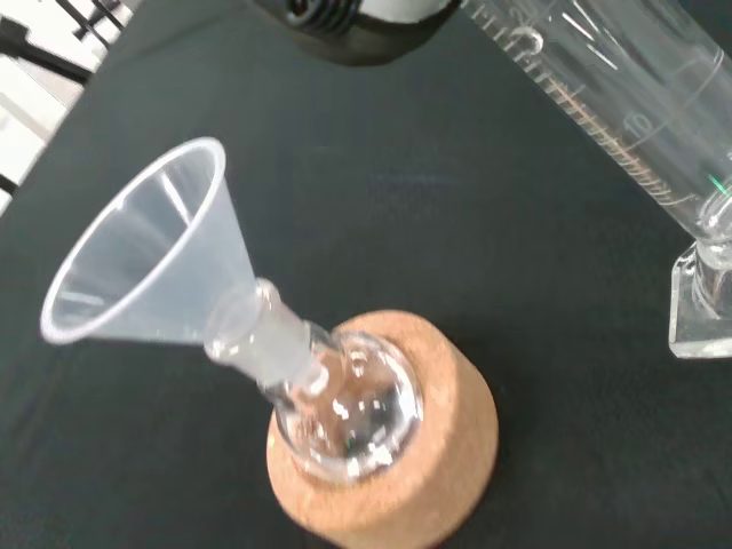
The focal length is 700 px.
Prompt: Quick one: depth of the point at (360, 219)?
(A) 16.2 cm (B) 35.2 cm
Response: B

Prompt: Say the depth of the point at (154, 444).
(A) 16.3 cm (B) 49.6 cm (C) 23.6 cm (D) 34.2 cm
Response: D

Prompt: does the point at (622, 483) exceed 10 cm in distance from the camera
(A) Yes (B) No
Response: A

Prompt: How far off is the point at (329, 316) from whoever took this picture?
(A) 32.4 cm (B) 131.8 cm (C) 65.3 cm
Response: A

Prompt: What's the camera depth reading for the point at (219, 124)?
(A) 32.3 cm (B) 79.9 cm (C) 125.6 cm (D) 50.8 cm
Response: D

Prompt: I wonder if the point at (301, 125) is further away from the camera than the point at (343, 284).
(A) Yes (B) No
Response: A

